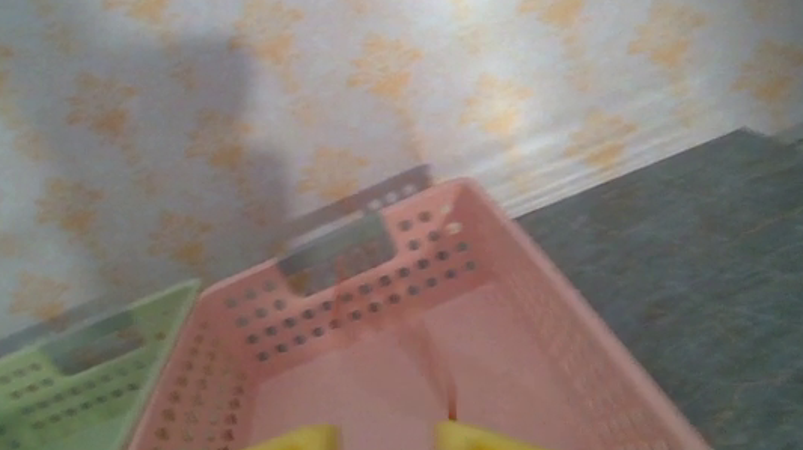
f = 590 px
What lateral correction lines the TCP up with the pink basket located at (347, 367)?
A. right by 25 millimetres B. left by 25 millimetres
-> B
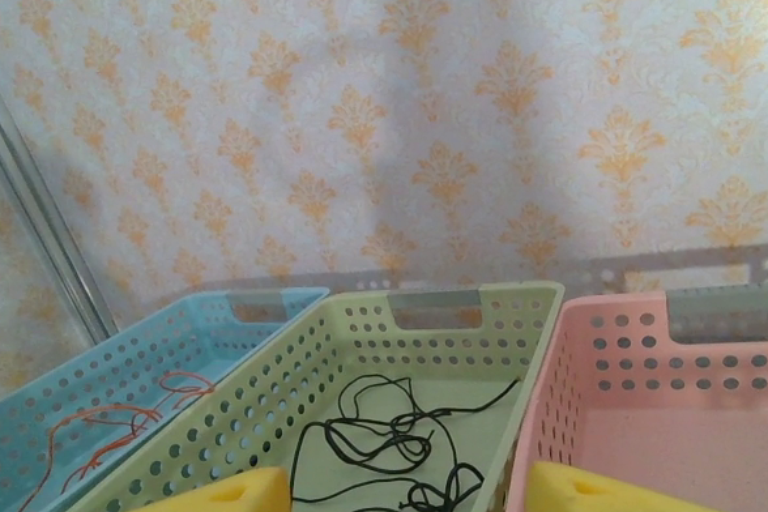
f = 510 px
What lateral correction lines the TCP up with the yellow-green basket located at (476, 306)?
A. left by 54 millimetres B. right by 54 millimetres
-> B
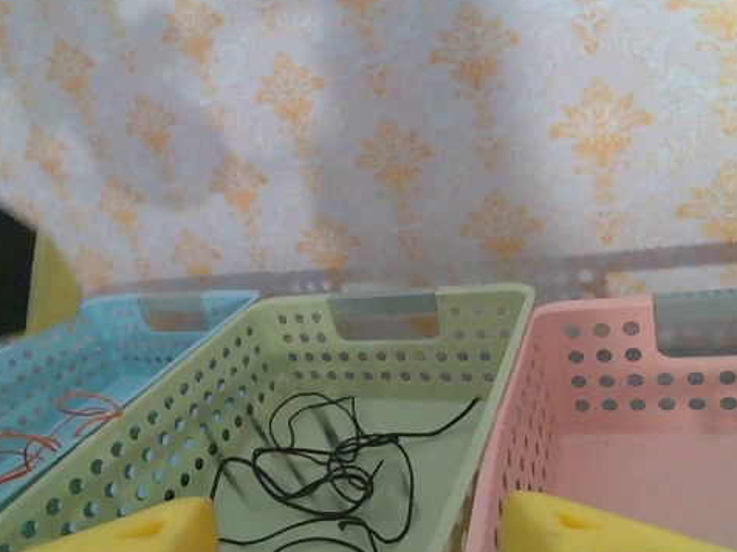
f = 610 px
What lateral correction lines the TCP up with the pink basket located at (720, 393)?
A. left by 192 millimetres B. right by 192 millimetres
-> B
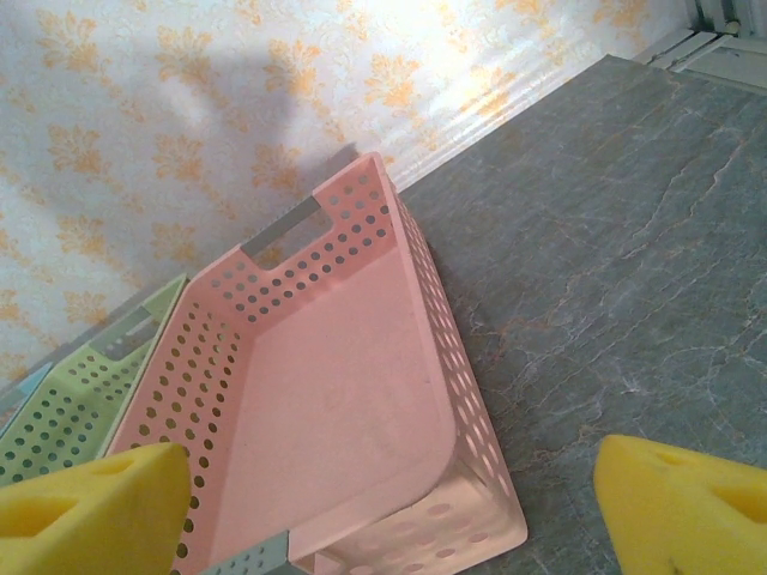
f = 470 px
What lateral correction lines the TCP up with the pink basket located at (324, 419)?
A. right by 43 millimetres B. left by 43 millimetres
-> B
